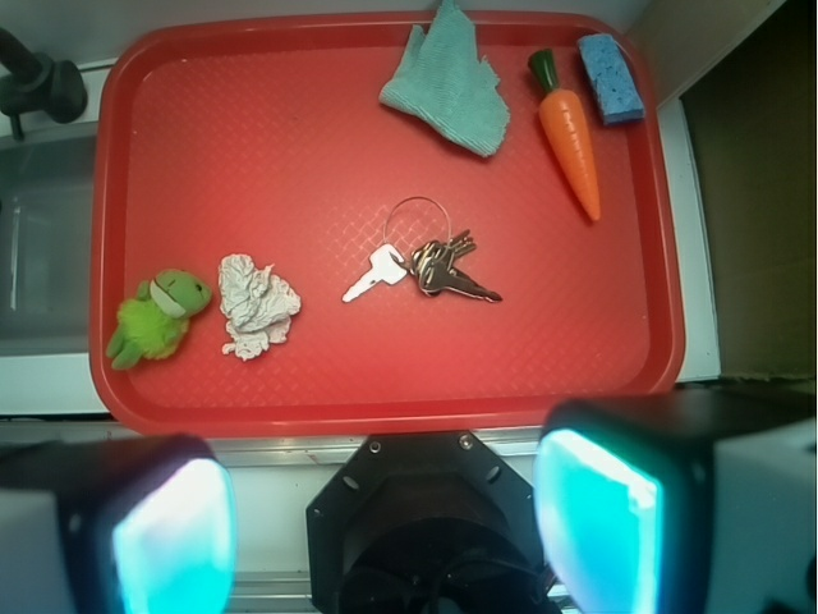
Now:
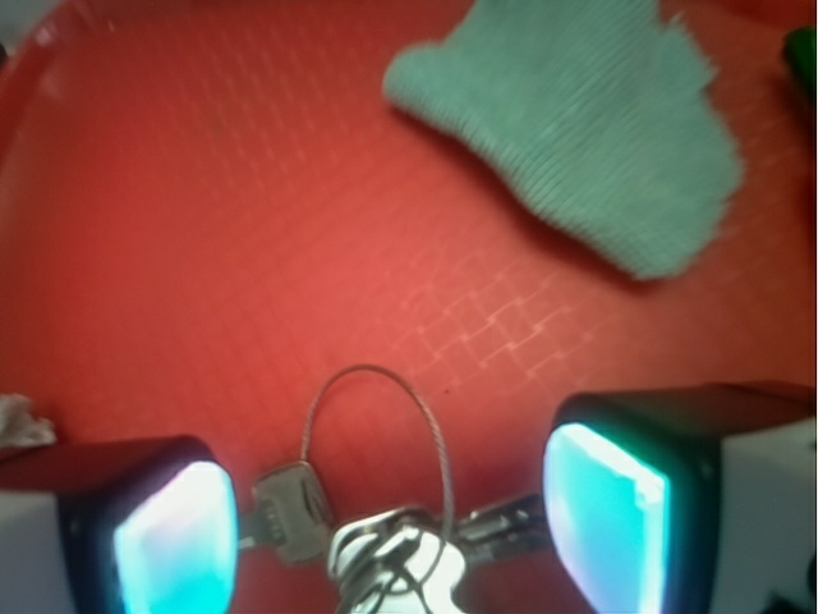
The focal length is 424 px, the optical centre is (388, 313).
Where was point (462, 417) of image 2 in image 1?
[438, 215]
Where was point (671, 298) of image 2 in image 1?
[496, 162]
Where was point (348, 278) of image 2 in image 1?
[382, 176]
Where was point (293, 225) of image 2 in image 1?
[351, 159]
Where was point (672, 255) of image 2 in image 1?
[493, 147]
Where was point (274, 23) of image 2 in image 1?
[306, 63]
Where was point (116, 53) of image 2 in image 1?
[201, 79]
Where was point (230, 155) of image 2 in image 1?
[308, 132]
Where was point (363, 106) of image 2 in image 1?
[367, 104]
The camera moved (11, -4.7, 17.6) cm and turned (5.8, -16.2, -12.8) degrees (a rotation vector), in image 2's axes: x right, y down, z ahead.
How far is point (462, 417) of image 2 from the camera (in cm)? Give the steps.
Same point in image 1: (438, 215)
Lens distortion: small
Without the rotation = (438, 215) rotated by (-5.8, 16.2, 12.8) degrees = (582, 281)
Disparity in y = 281 - 417 = -136 px
Pixels from centre = 281 - 313 = -32 px
Depth = (focal length × move down - pixels from centre × move ahead) / disparity = (424 × (-4.7) - (-32) × 17.6) / (-136) = (-1992.8 - (-563.2)) / (-136) = -1429.6 / (-136) = 10.5 cm
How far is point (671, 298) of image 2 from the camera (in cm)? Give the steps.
Same point in image 1: (496, 162)
Lens distortion: too large to triangulate
Estimated depth ≈ 9.8 cm
